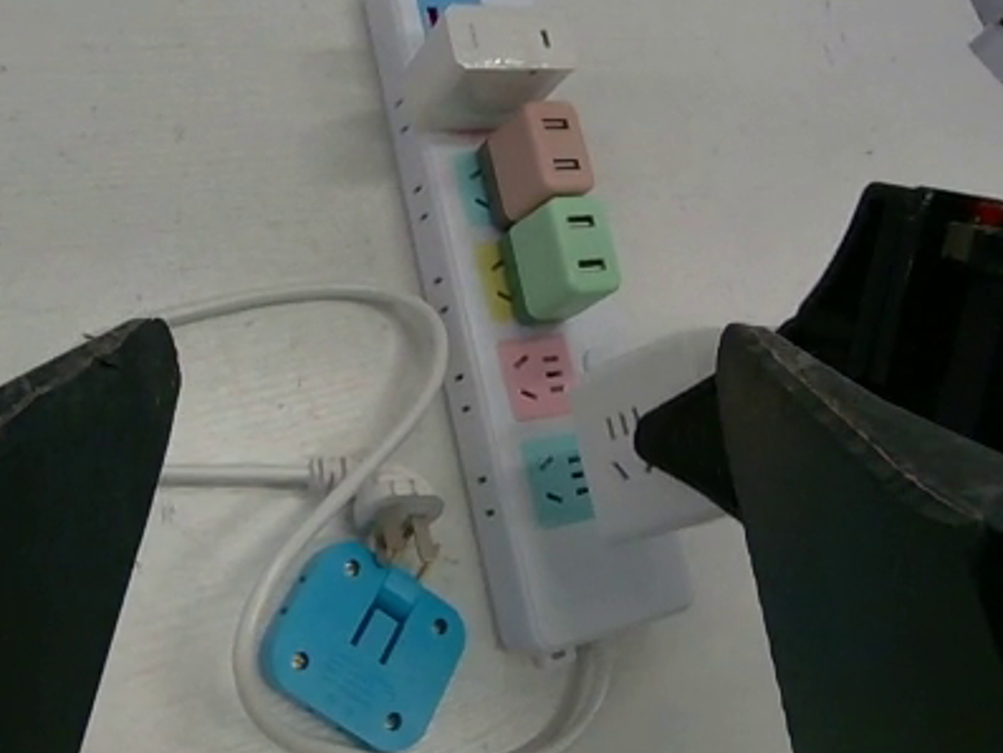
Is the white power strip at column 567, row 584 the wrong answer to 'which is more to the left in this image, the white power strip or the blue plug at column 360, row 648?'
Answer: yes
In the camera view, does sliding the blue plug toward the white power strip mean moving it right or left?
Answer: right
